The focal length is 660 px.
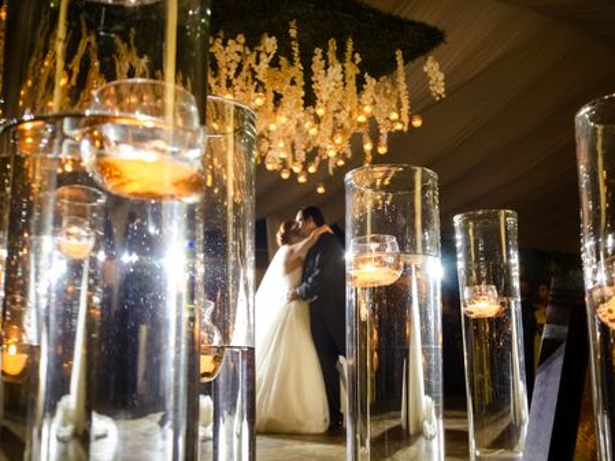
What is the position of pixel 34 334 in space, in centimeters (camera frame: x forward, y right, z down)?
(39, -16, 6)

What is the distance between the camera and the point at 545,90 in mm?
5954

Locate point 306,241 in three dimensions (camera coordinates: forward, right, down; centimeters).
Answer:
(434, -1, 7)

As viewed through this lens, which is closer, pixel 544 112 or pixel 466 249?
pixel 466 249

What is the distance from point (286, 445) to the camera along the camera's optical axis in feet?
10.6

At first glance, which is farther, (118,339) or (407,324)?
(407,324)

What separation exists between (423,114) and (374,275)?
18.0 ft

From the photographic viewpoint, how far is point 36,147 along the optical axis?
410mm

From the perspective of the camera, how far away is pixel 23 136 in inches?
16.4

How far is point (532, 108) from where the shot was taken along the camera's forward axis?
20.2 ft

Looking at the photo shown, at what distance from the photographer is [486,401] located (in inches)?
48.3

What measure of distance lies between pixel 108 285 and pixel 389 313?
452 millimetres

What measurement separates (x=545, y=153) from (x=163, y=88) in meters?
7.14

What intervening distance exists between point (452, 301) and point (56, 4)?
27.9 feet

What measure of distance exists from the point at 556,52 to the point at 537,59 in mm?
160

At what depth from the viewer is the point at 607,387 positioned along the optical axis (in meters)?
0.62

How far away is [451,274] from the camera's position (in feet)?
30.0

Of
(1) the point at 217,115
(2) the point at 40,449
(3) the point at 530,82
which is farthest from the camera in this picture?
(3) the point at 530,82

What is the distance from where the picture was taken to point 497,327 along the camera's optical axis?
4.02 feet

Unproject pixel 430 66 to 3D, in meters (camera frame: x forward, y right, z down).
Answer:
(4.90, 0.91, -1.21)

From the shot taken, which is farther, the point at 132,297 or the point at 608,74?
the point at 608,74

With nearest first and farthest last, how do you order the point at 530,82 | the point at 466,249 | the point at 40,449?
1. the point at 40,449
2. the point at 466,249
3. the point at 530,82

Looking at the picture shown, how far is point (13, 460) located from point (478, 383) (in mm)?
995
